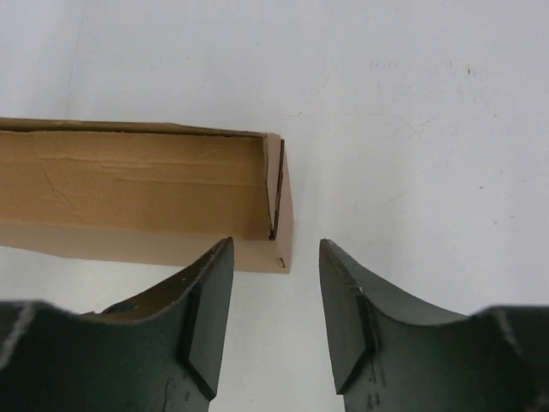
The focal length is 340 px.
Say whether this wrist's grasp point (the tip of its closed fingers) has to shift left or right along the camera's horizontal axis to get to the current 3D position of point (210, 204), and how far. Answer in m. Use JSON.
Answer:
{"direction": "left", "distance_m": 0.034}

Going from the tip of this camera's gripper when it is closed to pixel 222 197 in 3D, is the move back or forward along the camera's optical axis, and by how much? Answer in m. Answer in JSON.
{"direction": "forward", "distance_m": 0.022}

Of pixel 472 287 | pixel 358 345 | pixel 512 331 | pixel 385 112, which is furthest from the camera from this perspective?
pixel 385 112

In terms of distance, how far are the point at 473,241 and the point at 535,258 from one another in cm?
6.1

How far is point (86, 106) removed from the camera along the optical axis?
420mm

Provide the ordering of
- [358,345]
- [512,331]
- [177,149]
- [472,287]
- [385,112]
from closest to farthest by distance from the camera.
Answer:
[512,331], [358,345], [177,149], [472,287], [385,112]

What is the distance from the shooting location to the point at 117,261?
36.5 cm

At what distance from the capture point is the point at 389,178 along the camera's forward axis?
14.50 inches

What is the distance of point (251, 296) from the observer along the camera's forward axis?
0.350 m

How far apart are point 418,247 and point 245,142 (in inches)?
9.98

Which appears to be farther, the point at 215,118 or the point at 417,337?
the point at 215,118

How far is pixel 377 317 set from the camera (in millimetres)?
70

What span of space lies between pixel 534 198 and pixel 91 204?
1.346ft

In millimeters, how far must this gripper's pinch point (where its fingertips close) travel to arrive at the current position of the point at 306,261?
210

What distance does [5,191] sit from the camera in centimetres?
19.4

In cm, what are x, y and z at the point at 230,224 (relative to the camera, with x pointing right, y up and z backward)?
(-2.4, -0.8, -17.0)

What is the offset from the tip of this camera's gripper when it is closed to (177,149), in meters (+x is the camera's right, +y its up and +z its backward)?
(-0.051, 0.048, -0.026)

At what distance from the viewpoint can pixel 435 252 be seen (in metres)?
0.346

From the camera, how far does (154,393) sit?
0.213 ft

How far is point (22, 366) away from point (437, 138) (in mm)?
409

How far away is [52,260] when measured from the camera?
0.375m

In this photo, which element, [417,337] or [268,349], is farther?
[268,349]

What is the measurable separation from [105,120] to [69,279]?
194 mm

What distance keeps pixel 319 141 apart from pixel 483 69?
21.3 centimetres

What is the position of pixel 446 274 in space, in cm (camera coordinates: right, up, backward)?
(17.1, -6.7, -34.0)

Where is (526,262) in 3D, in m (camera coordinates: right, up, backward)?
(0.251, -0.054, -0.336)

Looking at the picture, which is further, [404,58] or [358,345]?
[404,58]
